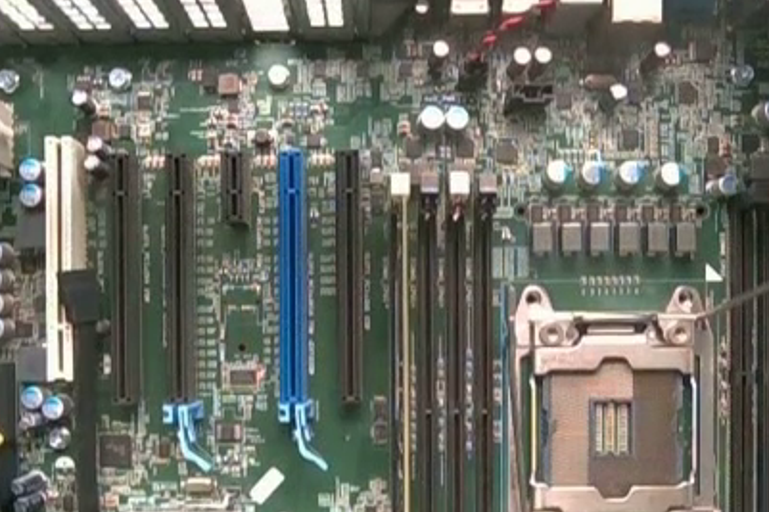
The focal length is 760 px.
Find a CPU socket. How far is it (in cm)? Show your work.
Location: (612, 411)
Edge pixels: (508, 426), (714, 424)
Apparent size = sqrt((714 - 508)**2 + (426 - 424)**2) = 206 px
Real size ~ 7.6 cm
Depth = focal length * real size / apparent size = 760 * 7.6 / 206 = 28.0 cm
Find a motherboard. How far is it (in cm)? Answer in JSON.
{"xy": [578, 443], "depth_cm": 27.5}
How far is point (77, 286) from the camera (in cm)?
25.7
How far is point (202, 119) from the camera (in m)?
0.278
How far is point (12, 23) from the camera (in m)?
0.258
